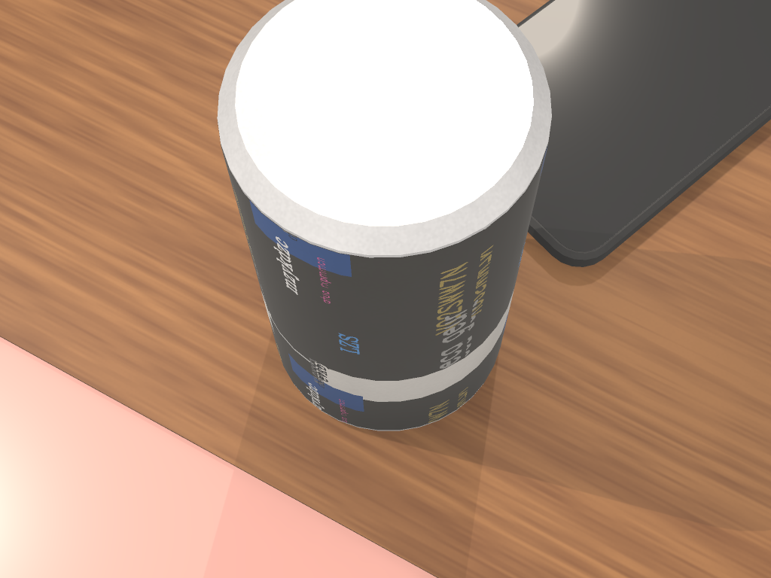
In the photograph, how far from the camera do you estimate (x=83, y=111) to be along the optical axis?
0.361 metres

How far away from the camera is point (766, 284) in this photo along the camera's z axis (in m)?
0.334

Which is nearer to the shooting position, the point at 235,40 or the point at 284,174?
the point at 284,174

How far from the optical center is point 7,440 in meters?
0.318

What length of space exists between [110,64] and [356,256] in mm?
192

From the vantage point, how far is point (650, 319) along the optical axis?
1.083ft

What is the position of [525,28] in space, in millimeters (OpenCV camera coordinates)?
(45, -84, 362)

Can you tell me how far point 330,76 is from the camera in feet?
0.721

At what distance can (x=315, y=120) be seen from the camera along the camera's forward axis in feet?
0.708

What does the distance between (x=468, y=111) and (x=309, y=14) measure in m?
0.039

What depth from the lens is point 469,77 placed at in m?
0.219

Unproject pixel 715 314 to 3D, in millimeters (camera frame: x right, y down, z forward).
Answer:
(97, 8, 330)

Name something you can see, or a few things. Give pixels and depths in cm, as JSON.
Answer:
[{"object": "can", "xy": [385, 194], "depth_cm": 20.9}]

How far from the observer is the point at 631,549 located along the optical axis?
303mm

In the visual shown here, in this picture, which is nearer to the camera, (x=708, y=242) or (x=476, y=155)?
(x=476, y=155)

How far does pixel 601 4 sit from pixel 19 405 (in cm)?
22.0

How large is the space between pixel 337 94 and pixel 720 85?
0.179 meters

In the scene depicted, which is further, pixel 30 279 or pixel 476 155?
pixel 30 279
